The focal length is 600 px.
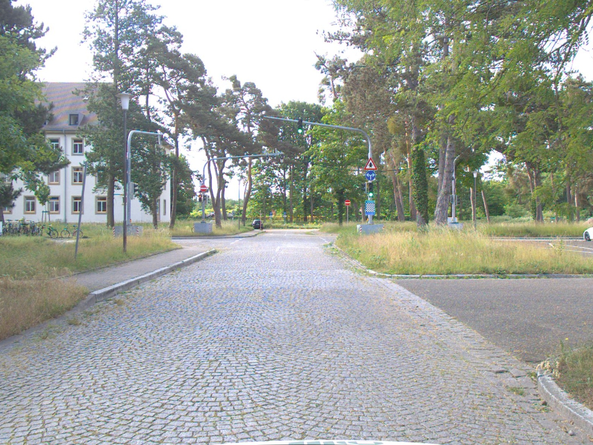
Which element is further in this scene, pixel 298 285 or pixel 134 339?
pixel 298 285

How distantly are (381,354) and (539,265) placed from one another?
447 inches

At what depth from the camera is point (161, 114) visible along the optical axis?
52551 millimetres

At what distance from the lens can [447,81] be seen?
8.14 meters

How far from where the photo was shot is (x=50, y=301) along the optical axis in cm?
978

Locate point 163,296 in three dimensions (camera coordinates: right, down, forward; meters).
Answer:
(-2.69, 1.42, 12.14)

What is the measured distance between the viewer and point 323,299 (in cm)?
1132

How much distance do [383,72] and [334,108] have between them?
5777cm

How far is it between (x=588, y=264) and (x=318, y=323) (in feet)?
36.4

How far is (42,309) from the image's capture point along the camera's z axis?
962cm

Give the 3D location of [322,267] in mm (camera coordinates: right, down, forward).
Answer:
(828, 1367, 19246)

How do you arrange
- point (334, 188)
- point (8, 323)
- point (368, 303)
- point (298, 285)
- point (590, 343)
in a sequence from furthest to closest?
point (334, 188) → point (298, 285) → point (368, 303) → point (8, 323) → point (590, 343)

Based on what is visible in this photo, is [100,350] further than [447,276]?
No

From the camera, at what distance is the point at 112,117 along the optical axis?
161 feet

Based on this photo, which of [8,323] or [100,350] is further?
[8,323]

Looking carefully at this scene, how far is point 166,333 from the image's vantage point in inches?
316

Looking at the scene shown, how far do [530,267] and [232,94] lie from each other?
213 feet

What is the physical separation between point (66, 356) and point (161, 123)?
1776 inches

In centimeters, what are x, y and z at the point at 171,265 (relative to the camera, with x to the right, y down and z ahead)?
(-405, 132, 1937)

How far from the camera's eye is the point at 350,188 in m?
66.1

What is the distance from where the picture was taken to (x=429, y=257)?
17.4 m

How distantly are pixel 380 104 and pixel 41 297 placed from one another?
27278 millimetres

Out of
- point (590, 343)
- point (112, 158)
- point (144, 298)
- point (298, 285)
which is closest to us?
point (590, 343)
